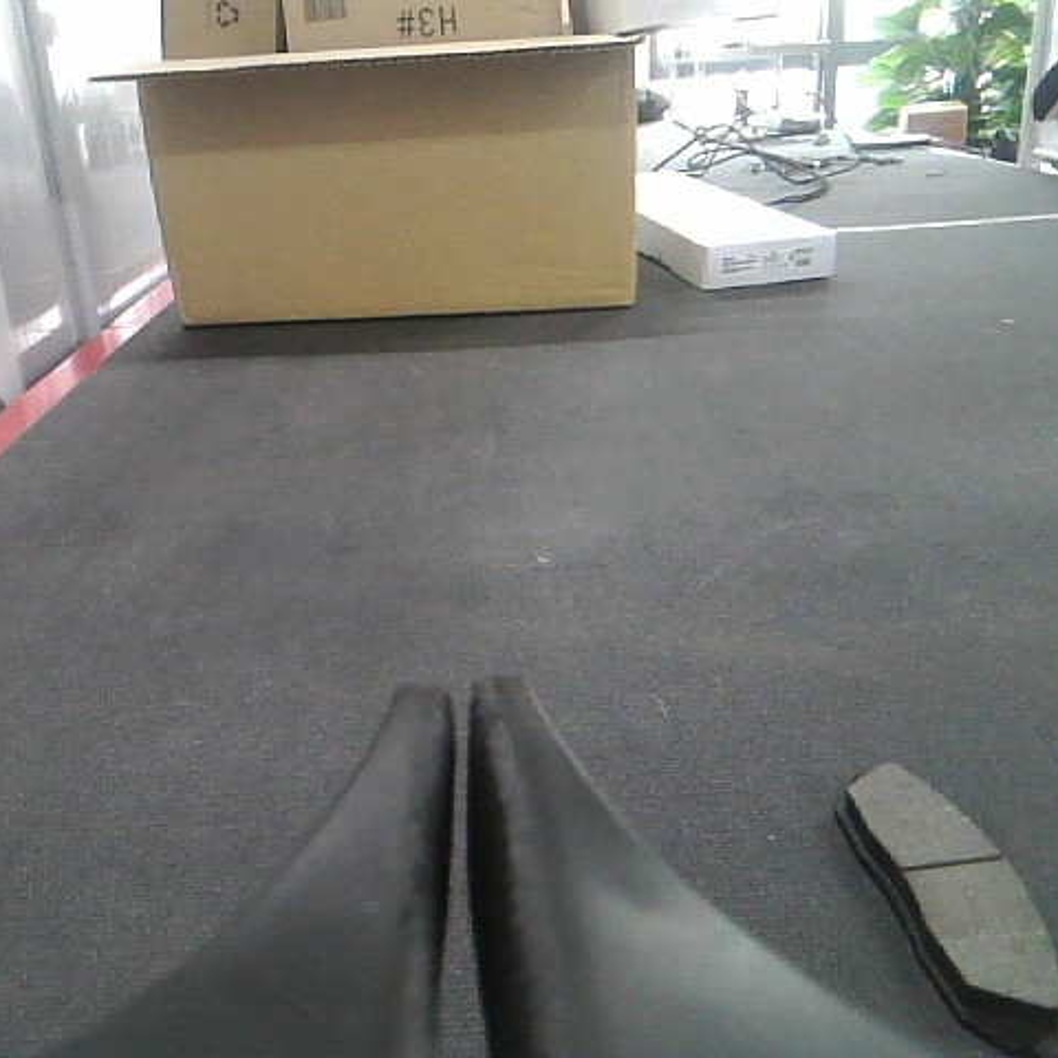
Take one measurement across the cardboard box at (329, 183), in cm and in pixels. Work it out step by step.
Physical size ≈ 45.5 cm
Endpoints: (158, 192), (634, 169)
Apparent size = √((634 - 158)² + (192 - 169)²) = 477 px
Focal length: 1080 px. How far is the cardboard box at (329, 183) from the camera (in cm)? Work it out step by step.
Depth = focal length · physical size / apparent size = 1080 · 45.5 / 477 = 103.0 cm
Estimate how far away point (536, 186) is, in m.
1.03
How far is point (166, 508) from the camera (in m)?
0.66
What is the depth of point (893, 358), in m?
0.85
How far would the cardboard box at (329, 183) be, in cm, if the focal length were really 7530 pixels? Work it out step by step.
Depth = focal length · physical size / apparent size = 7530 · 45.5 / 477 = 718.3 cm
